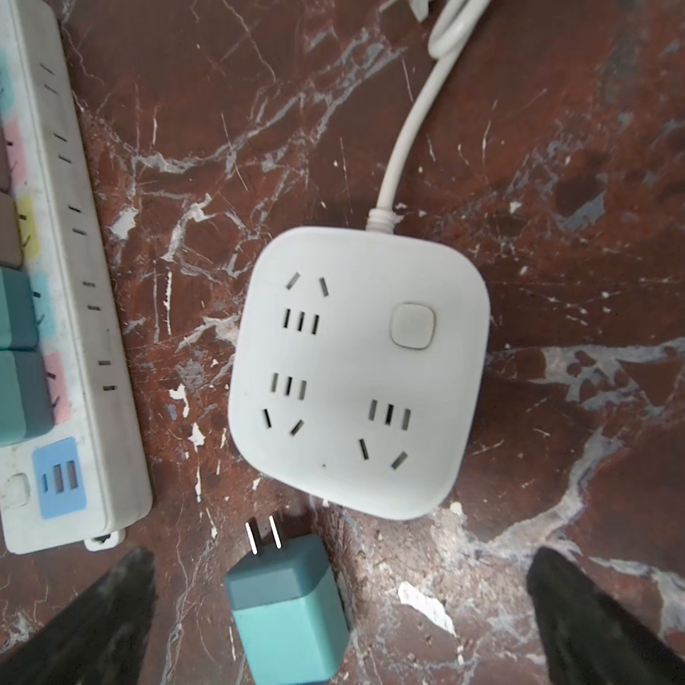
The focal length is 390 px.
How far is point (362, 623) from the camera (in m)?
0.18
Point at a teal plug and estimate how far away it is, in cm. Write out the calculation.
Position in the image: (281, 583)
Opposite edges: (234, 617), (336, 588)
Size in pixels = √((336 - 234)² + (617 - 588)²) = 106 px
True size ≈ 4.5 cm
Distance = focal length · true size / size in pixels = 390 · 4.5 / 106 = 16.6 cm
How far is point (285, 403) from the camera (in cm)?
15.8
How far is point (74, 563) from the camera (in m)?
0.23
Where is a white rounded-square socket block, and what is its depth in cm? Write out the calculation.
Position in the image: (349, 407)
Opposite edges: (330, 500), (384, 234)
Size in pixels = √((384 - 330)² + (500 - 234)²) = 271 px
True size ≈ 9.8 cm
Distance = focal length · true size / size in pixels = 390 · 9.8 / 271 = 14.1 cm
